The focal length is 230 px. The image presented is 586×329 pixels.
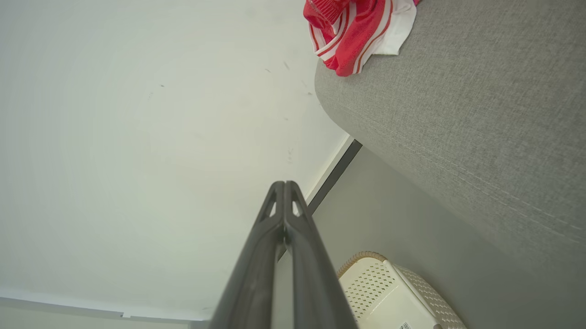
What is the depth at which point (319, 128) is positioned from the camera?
659mm

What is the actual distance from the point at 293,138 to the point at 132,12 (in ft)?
1.499

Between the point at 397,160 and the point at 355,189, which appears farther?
the point at 355,189

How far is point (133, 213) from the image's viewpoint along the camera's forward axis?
0.687 m

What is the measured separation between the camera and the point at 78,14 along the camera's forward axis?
412 millimetres

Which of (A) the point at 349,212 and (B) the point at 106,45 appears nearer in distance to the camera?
(B) the point at 106,45

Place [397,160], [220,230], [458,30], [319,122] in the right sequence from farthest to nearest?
[220,230]
[319,122]
[397,160]
[458,30]

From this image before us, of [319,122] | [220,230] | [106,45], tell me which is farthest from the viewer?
[220,230]

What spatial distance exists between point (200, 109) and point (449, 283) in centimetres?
67.8

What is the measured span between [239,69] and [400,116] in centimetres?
44.4

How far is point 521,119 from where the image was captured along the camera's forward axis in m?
0.128

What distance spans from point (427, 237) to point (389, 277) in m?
0.121

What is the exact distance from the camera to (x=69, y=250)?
709 millimetres

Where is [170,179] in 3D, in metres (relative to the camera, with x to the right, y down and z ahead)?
(-0.364, -0.009, 0.651)

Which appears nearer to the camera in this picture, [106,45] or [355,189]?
[106,45]

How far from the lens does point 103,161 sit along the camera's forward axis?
581 millimetres

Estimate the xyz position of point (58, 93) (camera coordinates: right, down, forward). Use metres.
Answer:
(-0.538, -0.203, 0.476)

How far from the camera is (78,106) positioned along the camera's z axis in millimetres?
500

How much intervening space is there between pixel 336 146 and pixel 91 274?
3.277 feet

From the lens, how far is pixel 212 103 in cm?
56.4

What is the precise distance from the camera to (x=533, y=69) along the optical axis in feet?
0.402

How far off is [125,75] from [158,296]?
865mm

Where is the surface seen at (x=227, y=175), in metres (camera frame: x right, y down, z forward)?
(-0.204, -0.021, 0.682)
